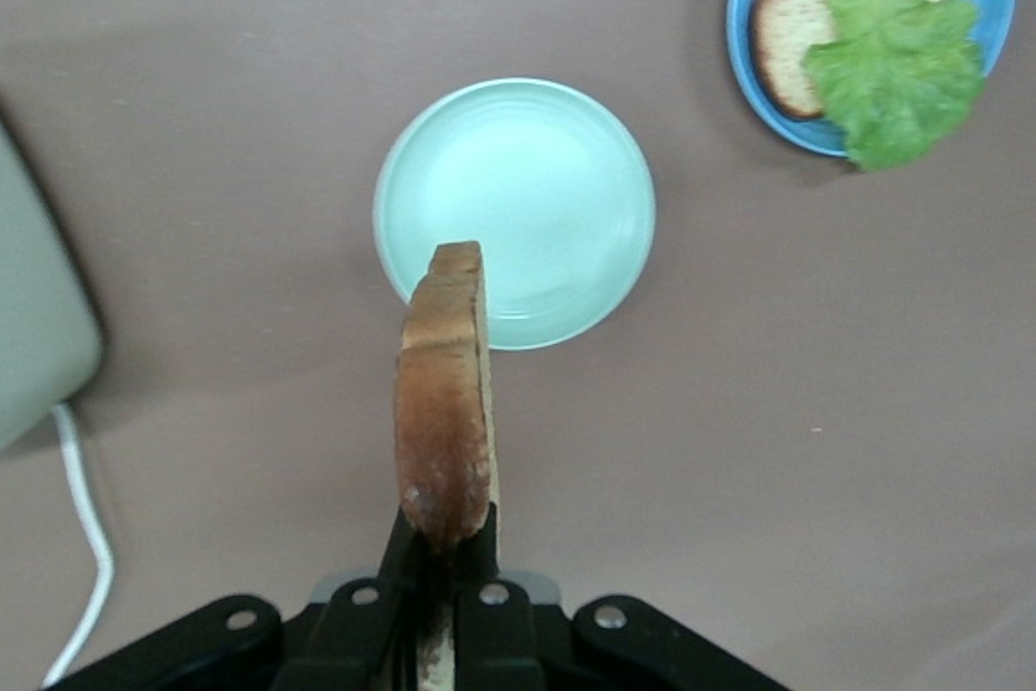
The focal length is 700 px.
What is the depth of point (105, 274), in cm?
52.2
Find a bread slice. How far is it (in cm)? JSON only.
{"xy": [790, 20], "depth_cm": 47.8}
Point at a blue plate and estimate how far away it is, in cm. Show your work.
Pixel: (522, 168)
Opposite edges: (396, 144), (638, 275)
Span in the image = sqrt((638 - 396)^2 + (275 - 144)^2) = 275 px
Real span: about 20.3 cm
Distance = focal length * real span / span in the image = 700 * 20.3 / 275 = 51.7 cm
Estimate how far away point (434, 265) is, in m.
0.196
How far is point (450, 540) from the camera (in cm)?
13.9
